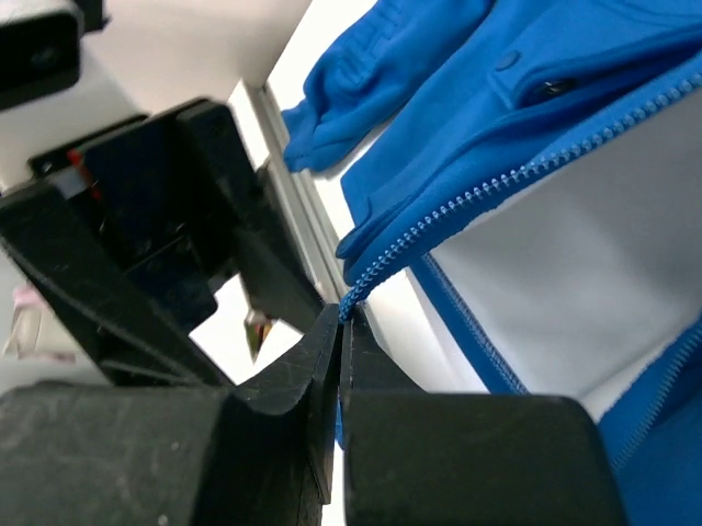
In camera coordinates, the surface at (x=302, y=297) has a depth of 0.187 metres.
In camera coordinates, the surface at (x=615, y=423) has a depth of 0.208 metres.
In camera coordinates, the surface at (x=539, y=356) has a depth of 0.258 metres.
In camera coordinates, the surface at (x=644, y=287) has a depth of 0.223 metres.
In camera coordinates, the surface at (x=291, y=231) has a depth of 0.470 metres.
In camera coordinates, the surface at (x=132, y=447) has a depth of 0.031 metres.
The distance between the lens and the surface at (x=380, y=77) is 0.385 metres.
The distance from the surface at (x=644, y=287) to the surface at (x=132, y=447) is 0.253 metres.
